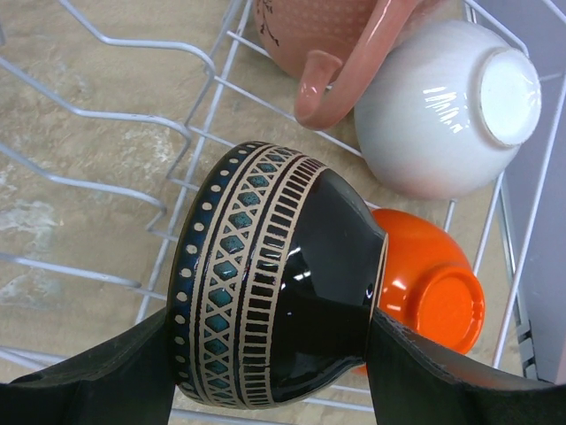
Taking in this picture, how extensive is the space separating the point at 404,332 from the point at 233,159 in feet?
0.245

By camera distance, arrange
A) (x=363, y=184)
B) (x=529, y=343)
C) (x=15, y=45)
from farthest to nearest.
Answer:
(x=529, y=343) > (x=363, y=184) > (x=15, y=45)

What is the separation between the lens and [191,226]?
11.5cm

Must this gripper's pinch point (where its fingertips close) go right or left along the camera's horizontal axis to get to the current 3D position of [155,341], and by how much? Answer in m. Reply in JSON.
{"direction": "left", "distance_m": 0.030}

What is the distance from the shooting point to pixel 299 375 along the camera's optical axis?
0.384ft

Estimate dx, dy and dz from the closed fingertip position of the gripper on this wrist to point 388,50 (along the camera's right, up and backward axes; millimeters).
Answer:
(48, 105, -14)

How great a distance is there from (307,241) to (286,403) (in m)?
0.056

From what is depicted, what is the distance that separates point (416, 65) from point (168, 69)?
0.140 metres

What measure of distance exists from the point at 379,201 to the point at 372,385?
180 mm

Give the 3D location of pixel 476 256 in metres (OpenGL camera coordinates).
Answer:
(0.168, -0.038, -0.334)

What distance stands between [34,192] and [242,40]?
14.8 centimetres

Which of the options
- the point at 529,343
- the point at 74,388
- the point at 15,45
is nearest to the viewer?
the point at 74,388

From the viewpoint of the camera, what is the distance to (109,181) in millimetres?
211

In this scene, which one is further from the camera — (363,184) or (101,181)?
(363,184)

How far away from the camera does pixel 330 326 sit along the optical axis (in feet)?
0.384

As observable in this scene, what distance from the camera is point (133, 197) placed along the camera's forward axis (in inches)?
8.50

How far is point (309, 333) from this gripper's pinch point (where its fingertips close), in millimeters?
33

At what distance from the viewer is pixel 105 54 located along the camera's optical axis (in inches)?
8.19

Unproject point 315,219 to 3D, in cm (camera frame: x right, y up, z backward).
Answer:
(1.0, -0.2, -11.9)

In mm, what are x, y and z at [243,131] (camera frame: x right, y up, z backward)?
(-25, 51, -241)

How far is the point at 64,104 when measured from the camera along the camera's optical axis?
0.654 ft

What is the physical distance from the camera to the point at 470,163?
220mm

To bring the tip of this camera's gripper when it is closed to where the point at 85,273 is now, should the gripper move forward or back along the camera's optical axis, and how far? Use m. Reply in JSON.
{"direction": "forward", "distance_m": 0.060}

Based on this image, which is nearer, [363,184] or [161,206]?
[161,206]

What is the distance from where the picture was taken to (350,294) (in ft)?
0.394

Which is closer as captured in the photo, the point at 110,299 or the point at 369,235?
the point at 369,235

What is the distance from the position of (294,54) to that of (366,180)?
112 millimetres
